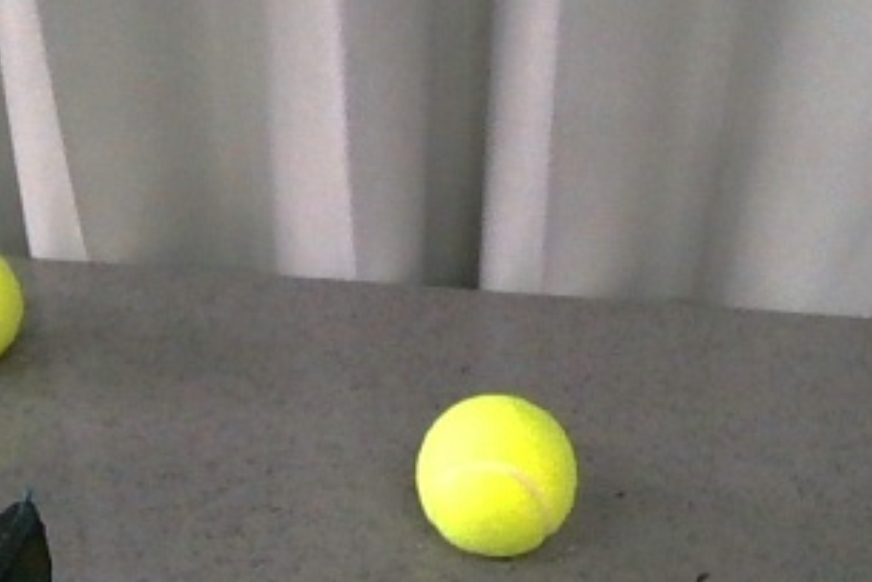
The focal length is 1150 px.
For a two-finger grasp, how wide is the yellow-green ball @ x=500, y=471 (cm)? roughly 6.5 cm
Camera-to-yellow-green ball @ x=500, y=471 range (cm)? It's about 45.2 cm away.
